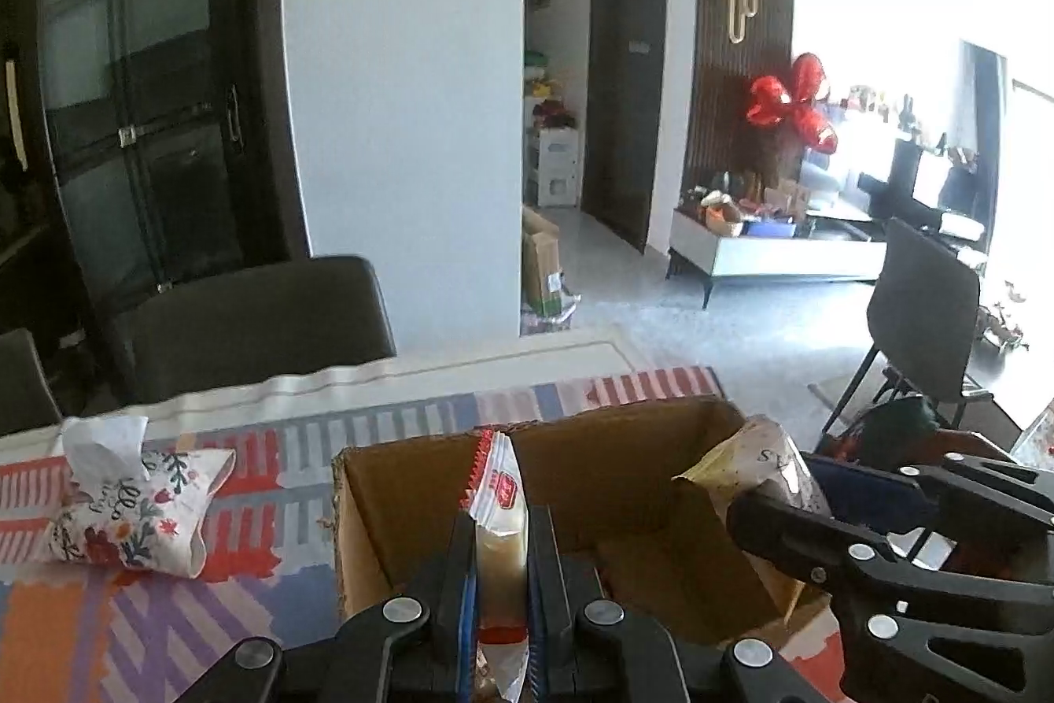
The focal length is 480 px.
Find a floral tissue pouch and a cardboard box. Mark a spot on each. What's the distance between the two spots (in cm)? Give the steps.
Floral tissue pouch: pixel (134, 523), depth ≈ 30.4 cm
Cardboard box: pixel (539, 236), depth ≈ 136.9 cm
Gap in the image plane ≈ 71.0 cm
Depth gap = 136.9 − 30.4 = 106.5 cm
Straight-line distance = √(gap in the image plane² + depth gap²) = √(71.0² + 106.5²) = 128.0 cm
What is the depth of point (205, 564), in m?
0.342
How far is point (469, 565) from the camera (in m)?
0.095
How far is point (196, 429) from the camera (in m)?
0.467
